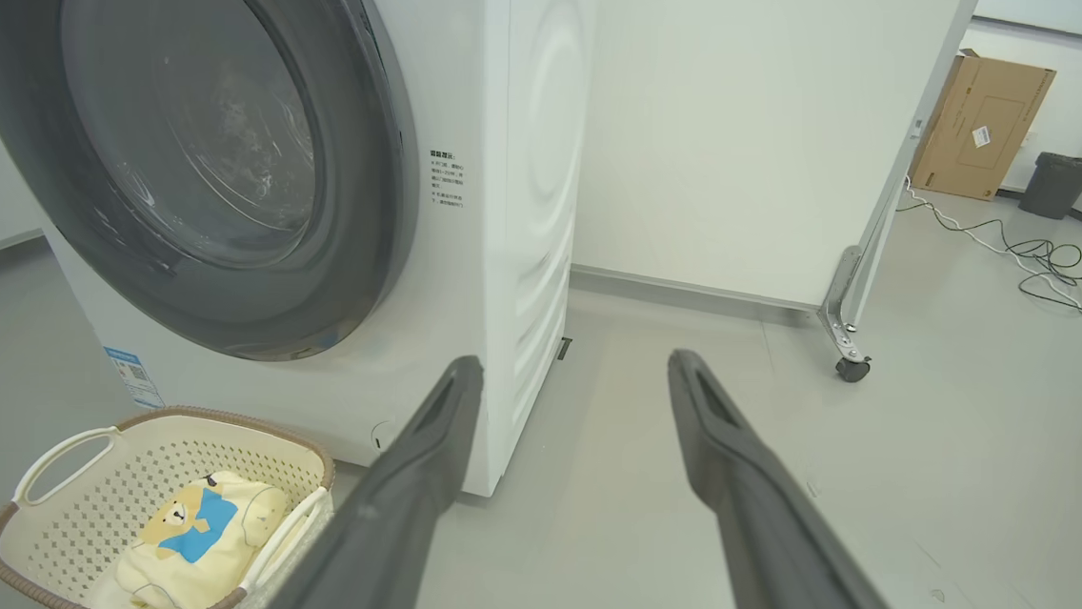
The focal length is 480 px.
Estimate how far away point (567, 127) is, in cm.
64.2
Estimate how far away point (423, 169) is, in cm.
41.1
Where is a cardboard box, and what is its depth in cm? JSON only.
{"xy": [984, 131], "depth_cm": 238.3}
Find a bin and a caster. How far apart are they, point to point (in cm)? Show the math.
Bin: pixel (1060, 182), depth ≈ 233.8 cm
Caster: pixel (851, 369), depth ≈ 96.6 cm
Offset in the image plane ≈ 206.0 cm
Depth offset = 233.8 - 96.6 = 137.2 cm
Total distance = √(offset in the image plane² + depth offset²) = √(206.0² + 137.2²) = 247.5 cm
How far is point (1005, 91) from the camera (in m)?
2.293
